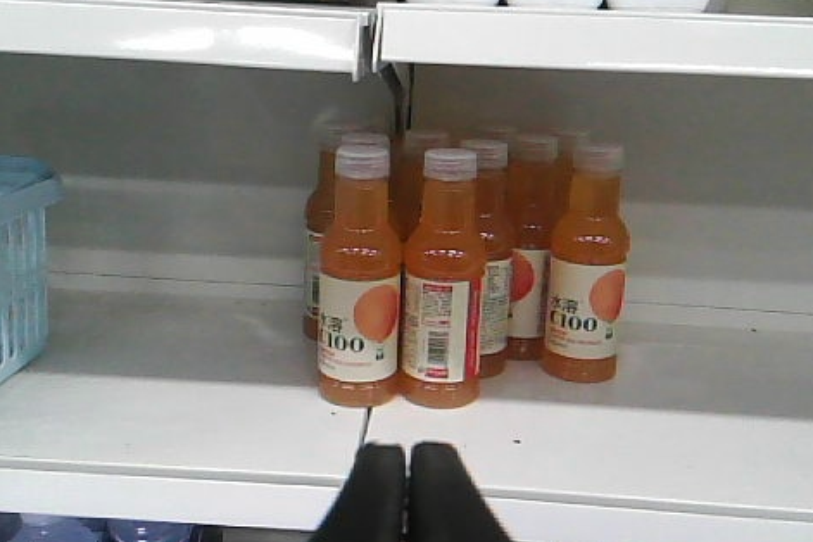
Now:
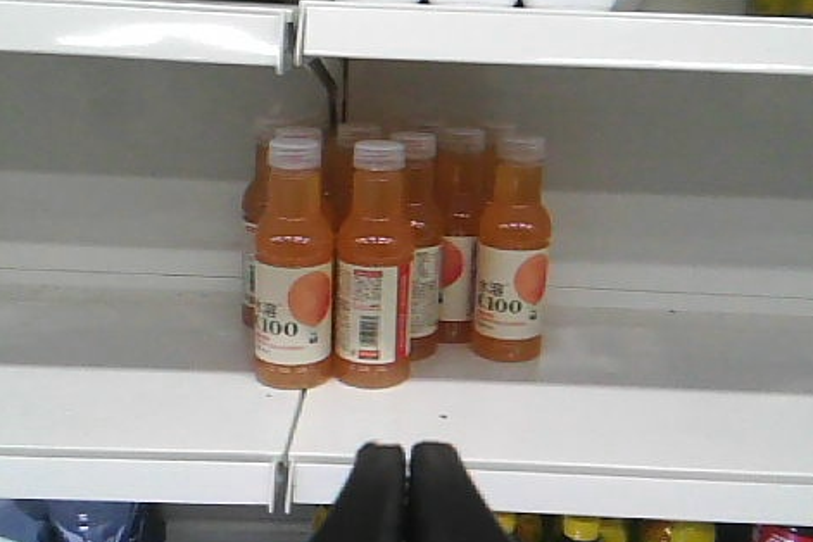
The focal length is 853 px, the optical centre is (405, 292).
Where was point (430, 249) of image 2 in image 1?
[501, 262]
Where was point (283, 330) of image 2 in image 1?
[349, 346]
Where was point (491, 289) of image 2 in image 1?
[564, 305]
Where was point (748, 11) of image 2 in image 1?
out of view
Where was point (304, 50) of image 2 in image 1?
[381, 55]
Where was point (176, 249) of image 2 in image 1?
[238, 258]
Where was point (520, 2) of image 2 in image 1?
[605, 4]
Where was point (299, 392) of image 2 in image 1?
[364, 411]
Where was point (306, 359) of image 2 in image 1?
[372, 376]
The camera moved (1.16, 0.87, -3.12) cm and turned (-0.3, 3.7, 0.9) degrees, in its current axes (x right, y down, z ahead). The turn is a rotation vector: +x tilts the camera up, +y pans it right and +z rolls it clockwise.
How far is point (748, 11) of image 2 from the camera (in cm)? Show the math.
In image 1: out of view, so can't triangulate
Depth by eye ~ 80.4 cm
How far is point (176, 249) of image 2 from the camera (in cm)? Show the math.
In image 1: (238, 258)
Lens distortion: small
Without the rotation = (238, 258) rotated by (0.3, -3.7, -0.9) degrees = (179, 256)
Parallax in y = 256 - 249 = 7 px, too small to triangulate
Depth by eye ~ 90.2 cm
